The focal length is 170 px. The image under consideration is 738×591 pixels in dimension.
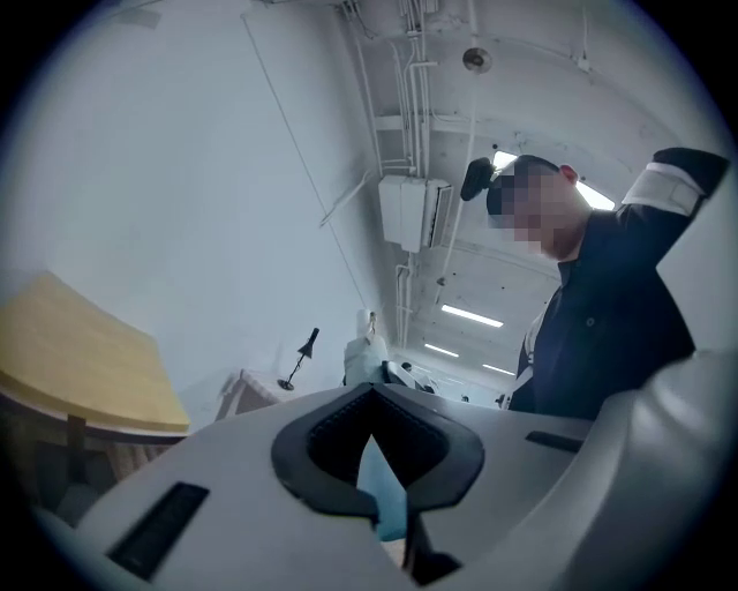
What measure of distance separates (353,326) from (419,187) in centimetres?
218.6

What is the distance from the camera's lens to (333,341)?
2339mm

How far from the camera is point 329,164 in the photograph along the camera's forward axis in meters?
1.293

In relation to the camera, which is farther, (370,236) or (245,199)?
(370,236)

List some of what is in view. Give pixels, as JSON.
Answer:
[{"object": "umbrella", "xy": [383, 495]}]

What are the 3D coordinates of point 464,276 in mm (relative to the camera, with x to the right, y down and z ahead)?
(2055, -412, 3494)

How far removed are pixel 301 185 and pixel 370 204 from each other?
1265 millimetres

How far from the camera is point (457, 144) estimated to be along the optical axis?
1.496 metres

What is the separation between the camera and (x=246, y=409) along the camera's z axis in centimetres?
92.9

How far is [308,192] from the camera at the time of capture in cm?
122.6

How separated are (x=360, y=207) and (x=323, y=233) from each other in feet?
2.433

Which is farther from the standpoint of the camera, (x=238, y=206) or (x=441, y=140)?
(x=441, y=140)

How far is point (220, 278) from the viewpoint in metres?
0.828

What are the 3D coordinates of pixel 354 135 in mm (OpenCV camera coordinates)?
(-149, -1632, 1406)

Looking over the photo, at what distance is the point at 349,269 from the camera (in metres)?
2.207

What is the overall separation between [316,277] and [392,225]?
1252mm

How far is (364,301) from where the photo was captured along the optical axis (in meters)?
2.993

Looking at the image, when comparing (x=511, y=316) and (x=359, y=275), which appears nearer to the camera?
(x=359, y=275)
